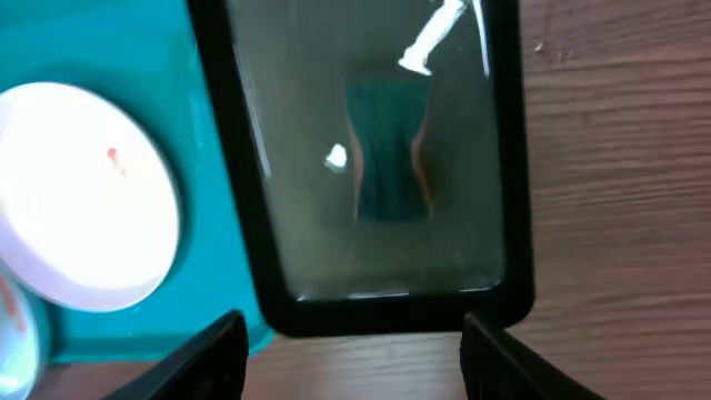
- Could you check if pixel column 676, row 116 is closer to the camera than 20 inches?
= Yes.
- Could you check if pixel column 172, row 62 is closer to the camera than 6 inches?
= No.
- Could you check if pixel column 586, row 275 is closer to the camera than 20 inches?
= Yes.
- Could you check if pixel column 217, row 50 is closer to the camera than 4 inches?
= No.
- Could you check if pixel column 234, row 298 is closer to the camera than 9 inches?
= No.
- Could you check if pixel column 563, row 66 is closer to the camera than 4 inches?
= No.
